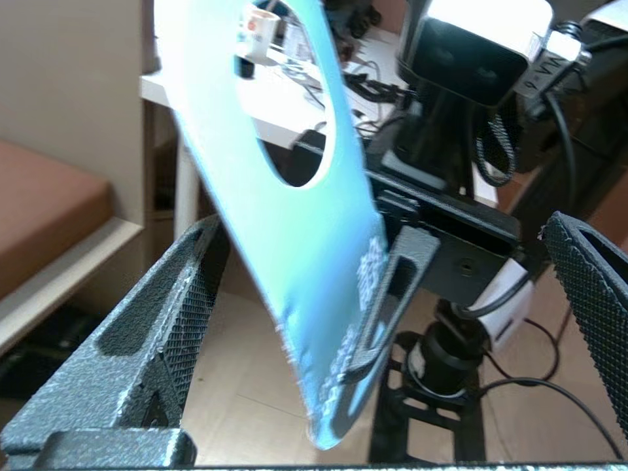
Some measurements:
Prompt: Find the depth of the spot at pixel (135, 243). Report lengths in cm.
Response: 88.3

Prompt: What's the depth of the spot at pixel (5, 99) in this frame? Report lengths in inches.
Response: 30.2

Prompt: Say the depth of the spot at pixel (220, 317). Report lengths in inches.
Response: 49.7

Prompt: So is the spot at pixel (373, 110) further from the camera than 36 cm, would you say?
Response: yes

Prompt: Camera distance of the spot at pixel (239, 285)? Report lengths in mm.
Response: 1372

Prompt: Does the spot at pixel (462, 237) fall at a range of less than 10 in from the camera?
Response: yes

